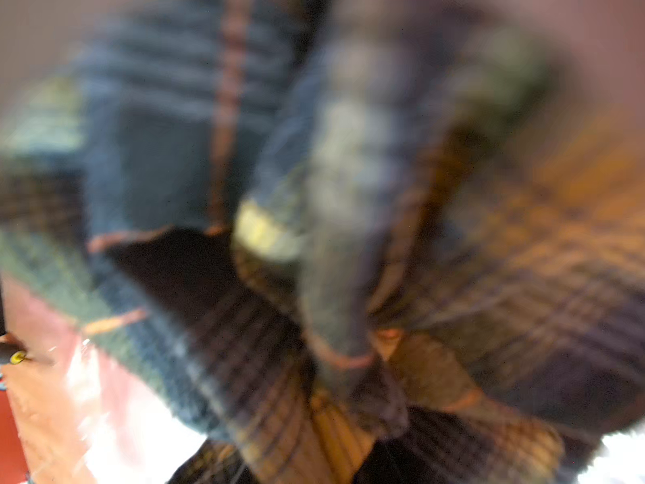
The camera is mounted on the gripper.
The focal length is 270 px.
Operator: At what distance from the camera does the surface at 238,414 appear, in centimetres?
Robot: 6
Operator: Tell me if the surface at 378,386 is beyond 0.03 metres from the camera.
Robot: Yes
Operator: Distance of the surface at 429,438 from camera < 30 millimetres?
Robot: No
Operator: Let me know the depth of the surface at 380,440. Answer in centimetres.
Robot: 7
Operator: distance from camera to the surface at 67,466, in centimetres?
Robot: 43
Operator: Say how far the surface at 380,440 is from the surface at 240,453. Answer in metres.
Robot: 0.03
